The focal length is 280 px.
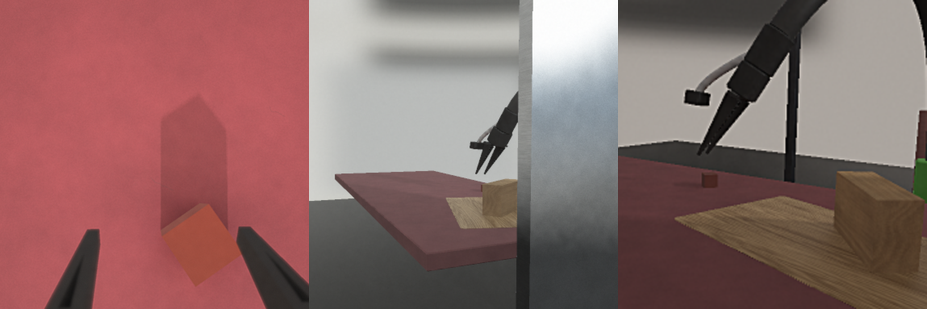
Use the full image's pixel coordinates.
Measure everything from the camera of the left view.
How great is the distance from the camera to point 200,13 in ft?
0.51

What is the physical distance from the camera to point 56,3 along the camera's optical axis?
0.16 meters

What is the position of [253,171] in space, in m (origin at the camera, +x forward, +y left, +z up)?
(0.142, -0.049, -0.009)

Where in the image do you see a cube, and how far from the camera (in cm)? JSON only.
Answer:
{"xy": [200, 243], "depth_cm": 11.4}

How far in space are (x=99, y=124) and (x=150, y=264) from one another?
0.07 metres

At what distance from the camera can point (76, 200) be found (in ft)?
0.46

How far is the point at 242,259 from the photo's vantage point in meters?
0.14

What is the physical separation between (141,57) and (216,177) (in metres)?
0.07

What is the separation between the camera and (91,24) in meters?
0.15

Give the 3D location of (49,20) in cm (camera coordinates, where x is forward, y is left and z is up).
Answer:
(15.5, 5.8, 7.4)

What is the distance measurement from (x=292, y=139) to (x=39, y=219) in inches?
5.23

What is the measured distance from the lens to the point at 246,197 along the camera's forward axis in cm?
14.0

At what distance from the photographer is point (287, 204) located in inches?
5.48

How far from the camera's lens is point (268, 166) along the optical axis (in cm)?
14.2

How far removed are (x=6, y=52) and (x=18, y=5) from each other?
2.9 centimetres
